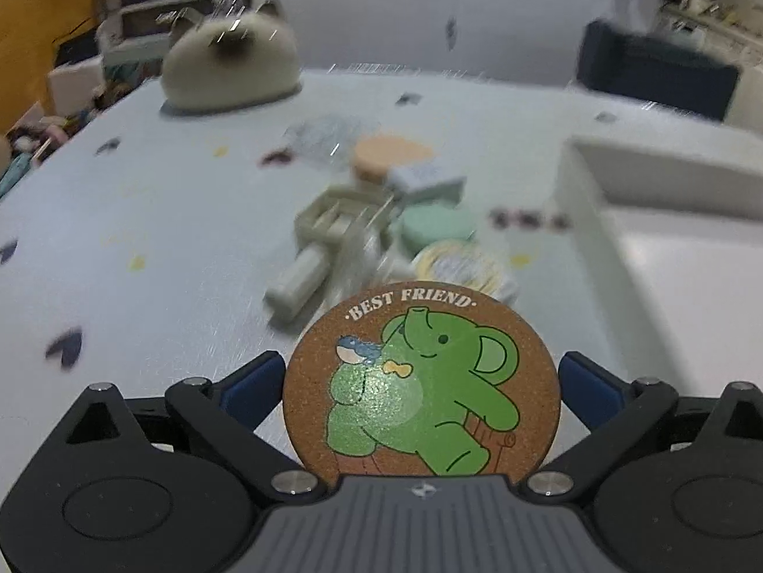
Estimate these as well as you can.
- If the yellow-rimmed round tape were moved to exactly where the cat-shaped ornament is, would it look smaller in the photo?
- Yes
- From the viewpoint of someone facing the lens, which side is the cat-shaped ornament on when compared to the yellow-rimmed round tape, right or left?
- Right
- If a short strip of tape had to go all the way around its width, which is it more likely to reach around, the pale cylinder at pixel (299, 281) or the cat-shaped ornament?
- The pale cylinder
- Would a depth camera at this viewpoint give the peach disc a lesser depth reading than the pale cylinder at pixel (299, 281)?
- No
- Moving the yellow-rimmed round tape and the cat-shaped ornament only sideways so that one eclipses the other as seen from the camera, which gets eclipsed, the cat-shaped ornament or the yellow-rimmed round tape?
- The cat-shaped ornament
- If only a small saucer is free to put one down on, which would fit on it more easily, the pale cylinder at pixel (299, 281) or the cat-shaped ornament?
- The pale cylinder
